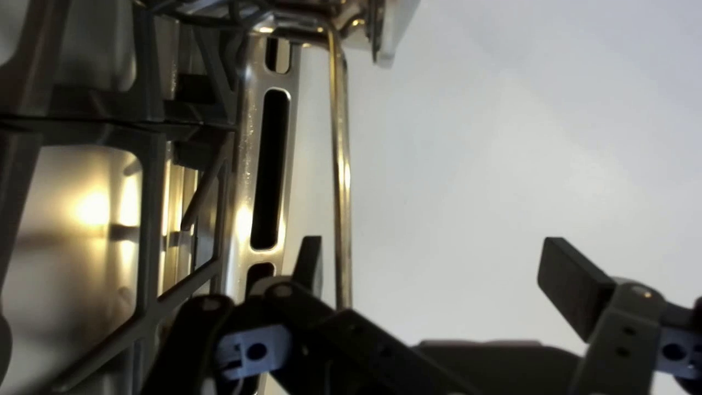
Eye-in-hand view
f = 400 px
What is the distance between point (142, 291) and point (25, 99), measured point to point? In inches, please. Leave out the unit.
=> 4.7
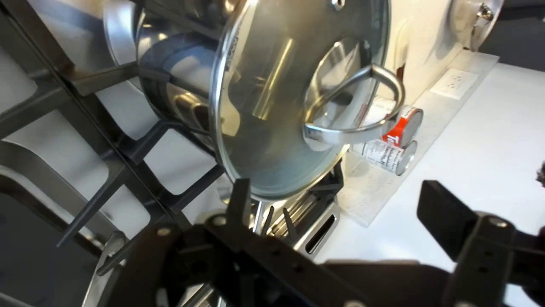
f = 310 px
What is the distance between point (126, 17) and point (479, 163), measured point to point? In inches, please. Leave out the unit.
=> 27.5
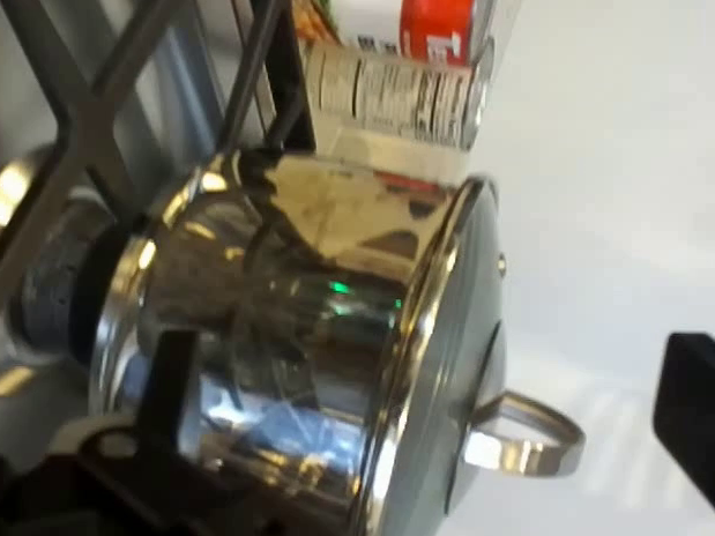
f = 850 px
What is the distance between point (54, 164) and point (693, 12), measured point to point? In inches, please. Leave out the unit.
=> 24.2
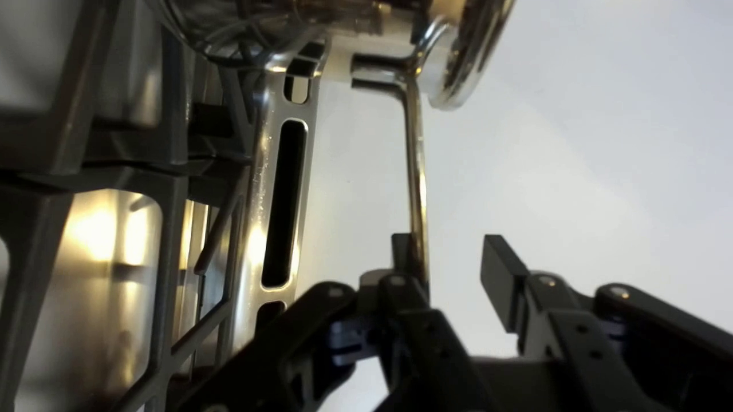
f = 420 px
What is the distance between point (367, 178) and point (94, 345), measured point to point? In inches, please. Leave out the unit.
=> 9.3
